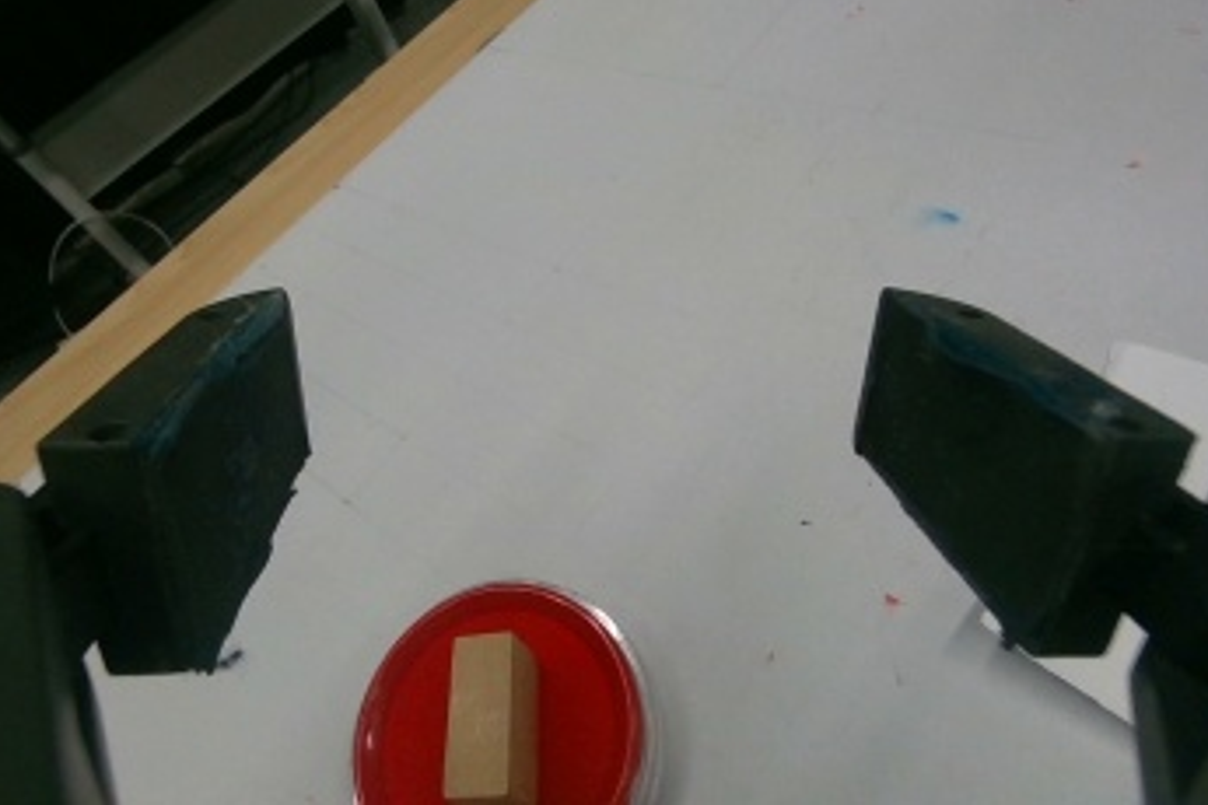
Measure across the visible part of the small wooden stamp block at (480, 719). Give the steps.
Physical size ≈ 2.0 cm
Opposite edges: (449, 719), (533, 719)
Apparent size = 533 - 449 = 84 px
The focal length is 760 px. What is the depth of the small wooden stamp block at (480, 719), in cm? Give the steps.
Depth = focal length * physical size / apparent size = 760 * 2.0 / 84 = 18.1 cm
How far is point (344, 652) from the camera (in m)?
0.232
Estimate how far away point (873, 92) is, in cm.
30.5
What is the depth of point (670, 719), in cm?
19.3
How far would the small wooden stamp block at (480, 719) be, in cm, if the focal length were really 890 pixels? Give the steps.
Depth = focal length * physical size / apparent size = 890 * 2.0 / 84 = 21.2 cm
